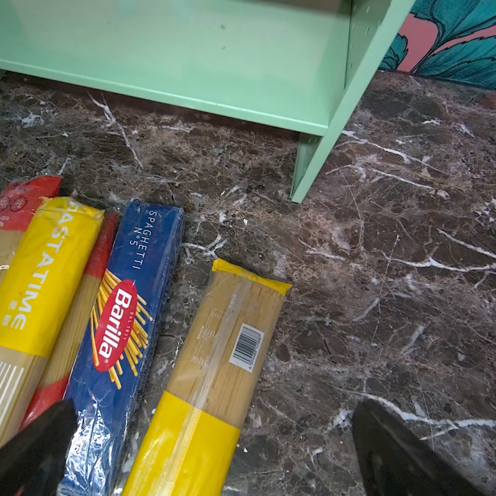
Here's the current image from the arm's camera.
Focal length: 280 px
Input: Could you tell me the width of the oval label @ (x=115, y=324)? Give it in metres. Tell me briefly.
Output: It measures about 0.03 meters.
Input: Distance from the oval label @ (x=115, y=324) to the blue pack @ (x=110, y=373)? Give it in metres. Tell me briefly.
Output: 0.04 meters or so.
